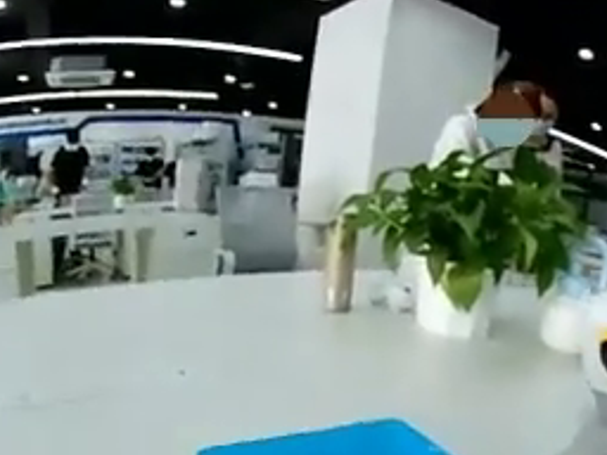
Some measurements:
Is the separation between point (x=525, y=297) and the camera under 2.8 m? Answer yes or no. Yes.
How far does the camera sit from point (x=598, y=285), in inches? 28.4 in or so.
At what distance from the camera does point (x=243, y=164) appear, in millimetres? Around 5283 mm.
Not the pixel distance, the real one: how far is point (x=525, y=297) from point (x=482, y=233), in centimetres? Somewhere around 61.4 cm.
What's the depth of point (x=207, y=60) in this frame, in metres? Maybe 5.275 m.
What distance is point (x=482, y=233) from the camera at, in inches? It's 28.5 in away.
